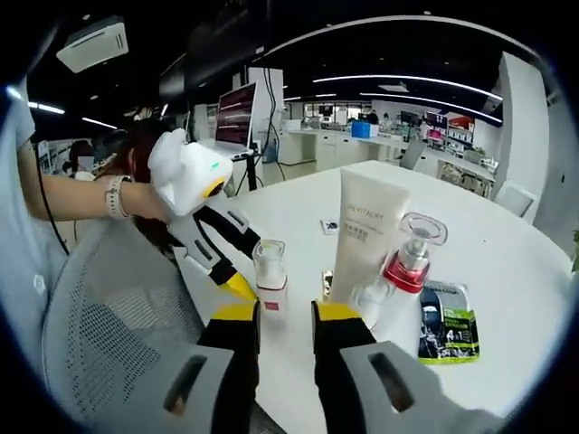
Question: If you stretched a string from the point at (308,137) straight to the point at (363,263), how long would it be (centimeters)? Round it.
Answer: ~373 cm

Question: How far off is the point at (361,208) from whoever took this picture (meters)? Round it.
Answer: It's about 0.14 m away.

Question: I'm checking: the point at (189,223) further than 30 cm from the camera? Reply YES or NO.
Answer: NO

